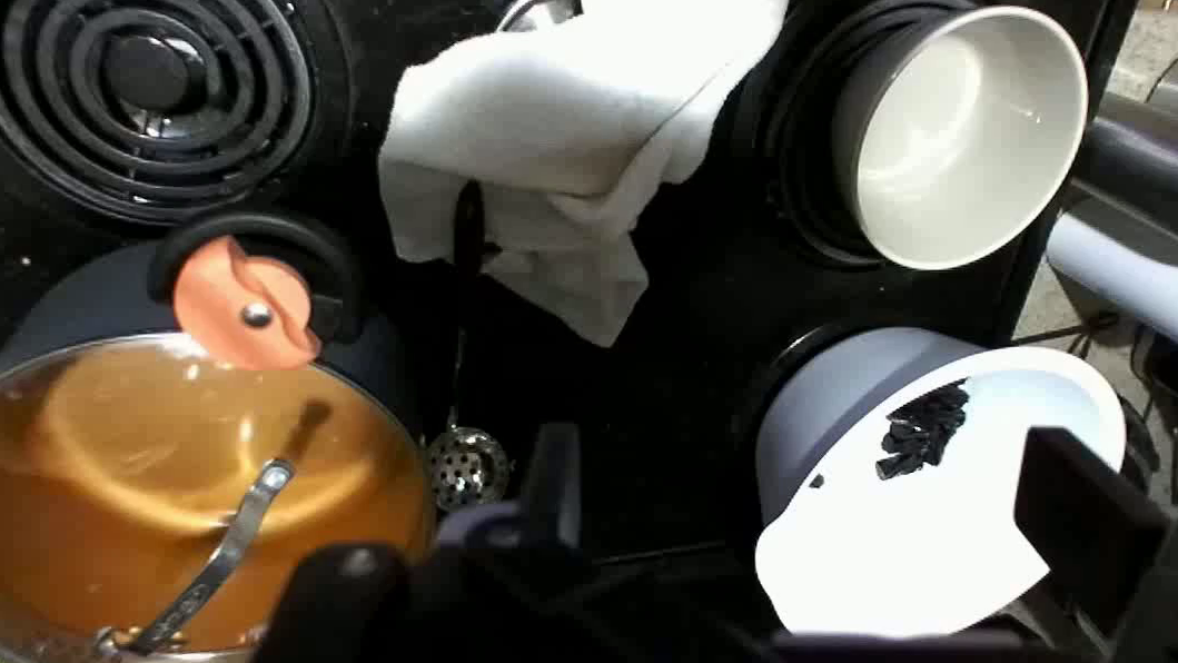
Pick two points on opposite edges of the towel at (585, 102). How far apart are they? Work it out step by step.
Real span ≈ 14.4 cm
Edges: (466, 40), (701, 162)
Apparent span = √((701 − 466)² + (162 − 40)²) = 265 px
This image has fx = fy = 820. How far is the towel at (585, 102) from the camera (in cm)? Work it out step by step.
Depth = focal length × real span ÷ apparent span = 820 × 14.4 ÷ 265 = 44.6 cm
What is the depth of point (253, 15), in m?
0.416
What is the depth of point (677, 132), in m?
0.457
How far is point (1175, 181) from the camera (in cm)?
58.2
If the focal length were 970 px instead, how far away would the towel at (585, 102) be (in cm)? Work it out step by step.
Depth = focal length × real span ÷ apparent span = 970 × 14.4 ÷ 265 = 52.7 cm
